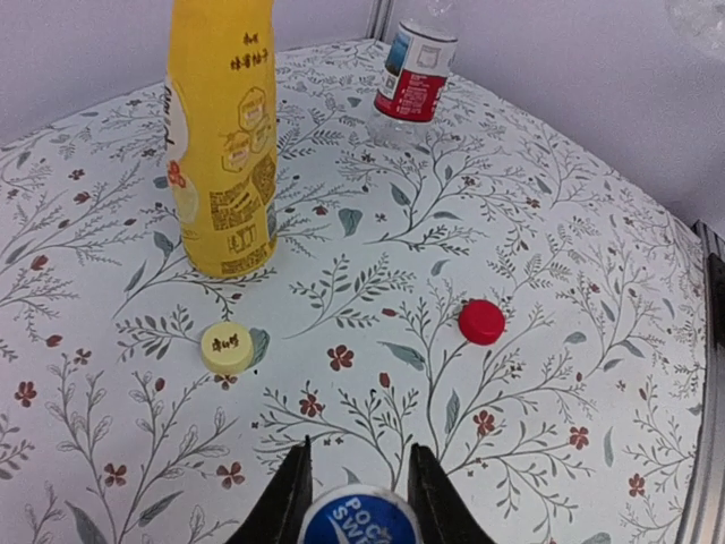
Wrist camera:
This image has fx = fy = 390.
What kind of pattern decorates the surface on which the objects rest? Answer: Floral, with leafy sprigs
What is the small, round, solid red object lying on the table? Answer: It appears to be a bottle cap.
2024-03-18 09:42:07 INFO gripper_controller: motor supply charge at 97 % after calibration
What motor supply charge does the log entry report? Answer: 97 %
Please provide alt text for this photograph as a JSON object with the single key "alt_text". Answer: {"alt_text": "A gripper holds a blue and white bottle cap above a floral tablecloth on which bottles and loose caps are placed."}
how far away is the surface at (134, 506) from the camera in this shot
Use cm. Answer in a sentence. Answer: The surface at (134, 506) sits about 14.4 cm away.
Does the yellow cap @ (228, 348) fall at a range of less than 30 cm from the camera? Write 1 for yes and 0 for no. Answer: 1
